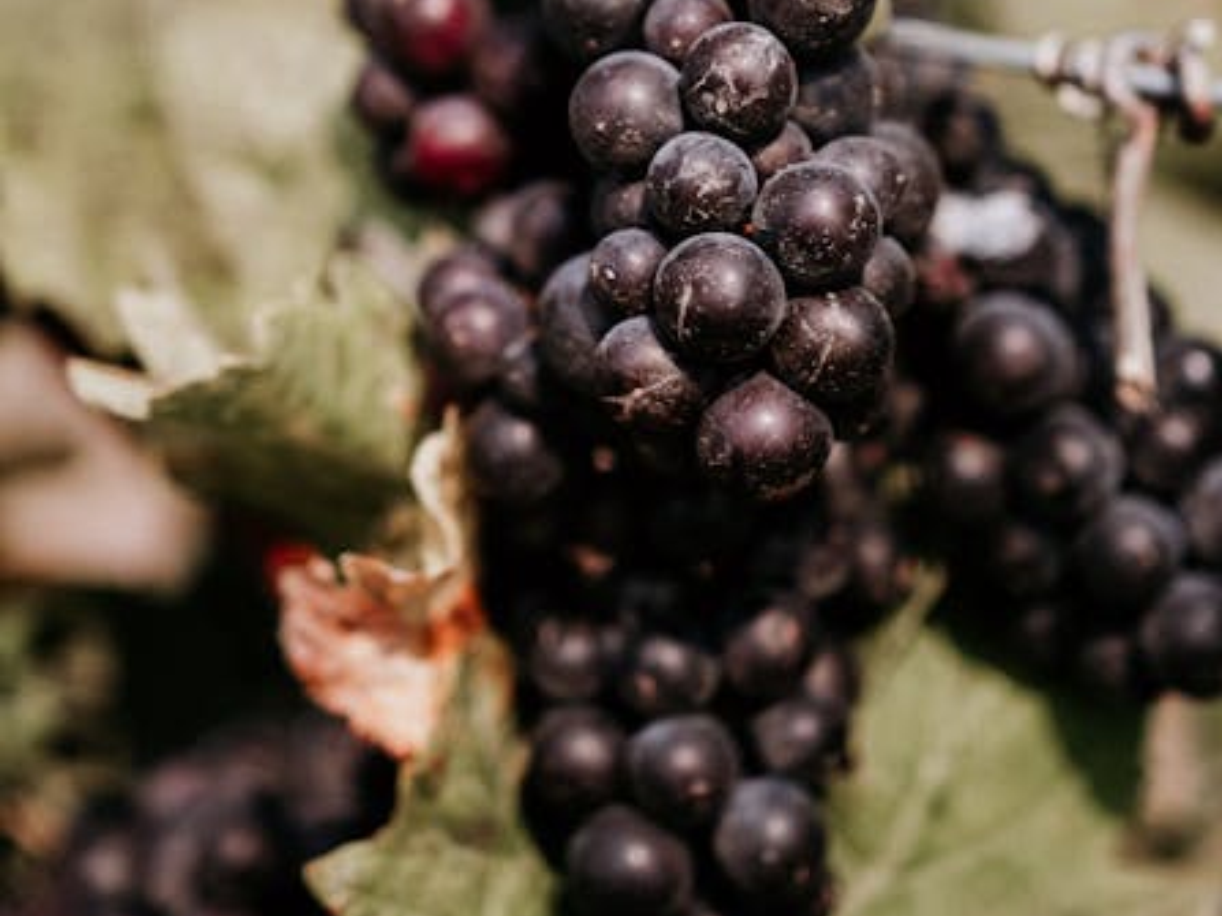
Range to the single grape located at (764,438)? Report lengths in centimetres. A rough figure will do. about 27 centimetres
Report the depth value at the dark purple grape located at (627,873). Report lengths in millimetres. about 307 millimetres
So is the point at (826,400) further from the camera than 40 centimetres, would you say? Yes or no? no
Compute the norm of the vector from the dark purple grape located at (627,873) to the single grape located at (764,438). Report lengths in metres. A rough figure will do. about 0.06 metres
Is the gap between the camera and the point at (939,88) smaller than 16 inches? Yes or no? yes
